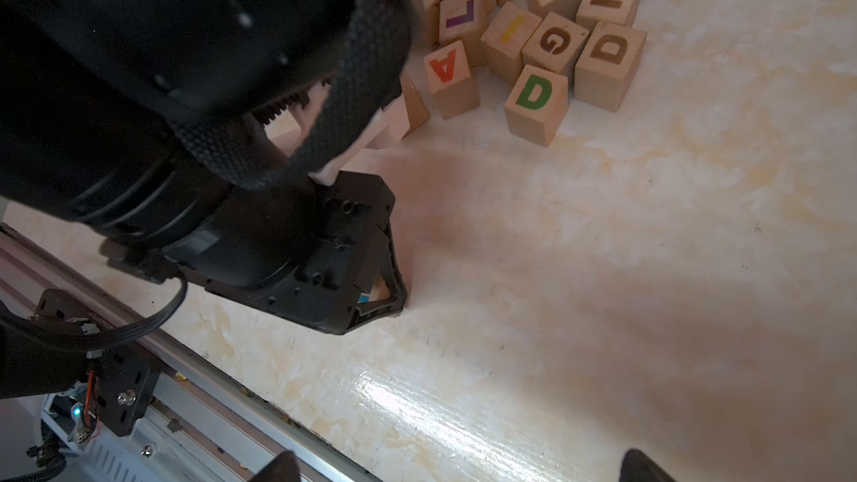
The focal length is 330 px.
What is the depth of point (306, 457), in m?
0.251
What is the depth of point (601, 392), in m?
0.198
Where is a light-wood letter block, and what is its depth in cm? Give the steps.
Location: (607, 64)
Endpoints: (581, 54), (634, 74)
Size in pixels = sqrt((634 - 581)^2 + (74 - 54)^2) = 57 px
Physical size: about 3.3 cm
Depth = focal length * physical size / size in pixels = 330 * 3.3 / 57 = 19.1 cm
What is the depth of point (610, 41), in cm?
19.4
